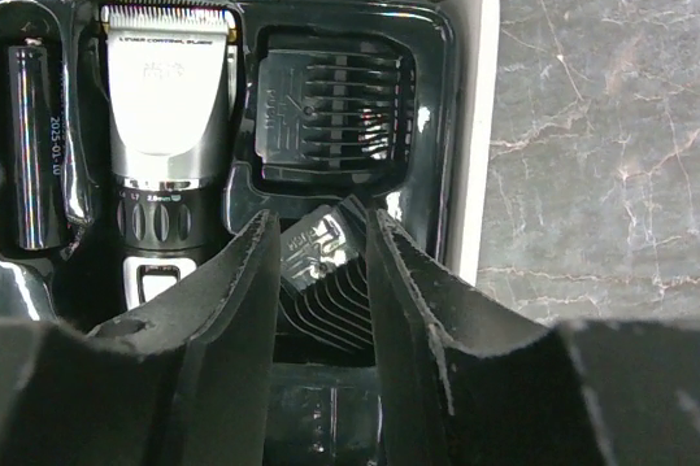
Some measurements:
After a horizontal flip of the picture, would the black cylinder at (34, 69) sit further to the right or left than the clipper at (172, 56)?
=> Right
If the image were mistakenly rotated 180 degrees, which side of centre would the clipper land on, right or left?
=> Right
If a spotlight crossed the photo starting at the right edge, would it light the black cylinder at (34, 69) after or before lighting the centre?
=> After
